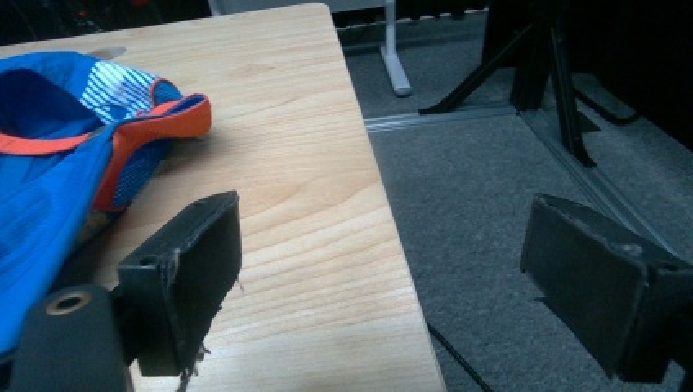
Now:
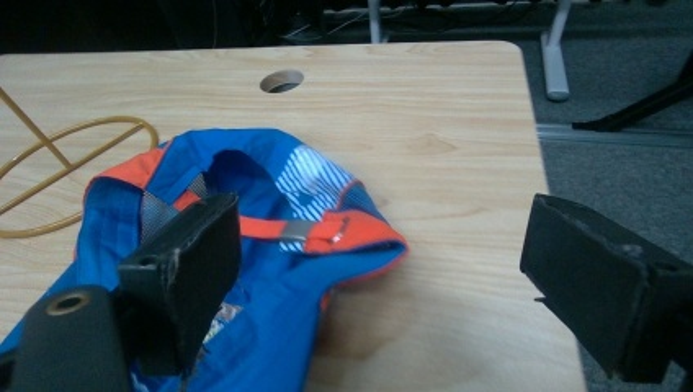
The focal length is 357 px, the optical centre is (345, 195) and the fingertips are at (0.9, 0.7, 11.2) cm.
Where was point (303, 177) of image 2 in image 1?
[108, 85]
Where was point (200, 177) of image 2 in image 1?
out of view
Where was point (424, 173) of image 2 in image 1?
[244, 88]
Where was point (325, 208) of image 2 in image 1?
[138, 113]
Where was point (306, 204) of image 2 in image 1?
[121, 118]
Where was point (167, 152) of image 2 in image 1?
out of view
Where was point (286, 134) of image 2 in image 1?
[87, 56]
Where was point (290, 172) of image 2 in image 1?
[93, 85]
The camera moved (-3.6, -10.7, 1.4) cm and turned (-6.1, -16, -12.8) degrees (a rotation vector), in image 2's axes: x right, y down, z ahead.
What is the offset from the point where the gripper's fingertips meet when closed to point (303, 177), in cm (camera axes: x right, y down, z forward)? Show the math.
Same point in image 1: (108, 85)
Lens distortion: small
Corrected for the turn = (108, 85) rotated by (6.1, 16, 12.8) degrees = (255, 22)
Parallax in y = 22 - 177 = -155 px
Pixels from centre = 22 - 195 = -173 px
Depth = (focal length * move down - pixels from centre * move ahead) / parallax = (357 * (-10.7) - (-173) * 1.4) / (-155) = (-3819.9 - (-242.2)) / (-155) = -3577.7 / (-155) = 23.1 cm
Right of the camera = (x - centre x) * depth / focal length = (303 - 345) * 23.1 / 357 = -2.7 cm
Down from the camera = (y - centre y) * depth / focal length = (177 - 195) * 23.1 / 357 = -1.2 cm
From the fingertips = (right, down, depth) - fingertips = (-2.7, -1.2, 23.1) - (0.9, 0.7, 11.2) = (-3.6, -1.9, 11.9) cm
Would closing now pinch that exact spot? no
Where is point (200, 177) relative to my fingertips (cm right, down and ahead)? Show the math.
Same point in image 1: out of view, so can't triangulate
Depth by eye ≈ 24.7 cm
Right of the camera = (x - centre x) * depth / focal length = (200 - 345) * 24.7 / 357 = -10.0 cm
Down from the camera = (y - centre y) * depth / focal length = (177 - 195) * 24.7 / 357 = -1.2 cm
From the fingertips = (right, down, depth) - fingertips = (-10.0, -1.2, 24.7) - (0.9, 0.7, 11.2) = (-10.9, -1.9, 13.5) cm
Would closing now pinch that exact spot? no
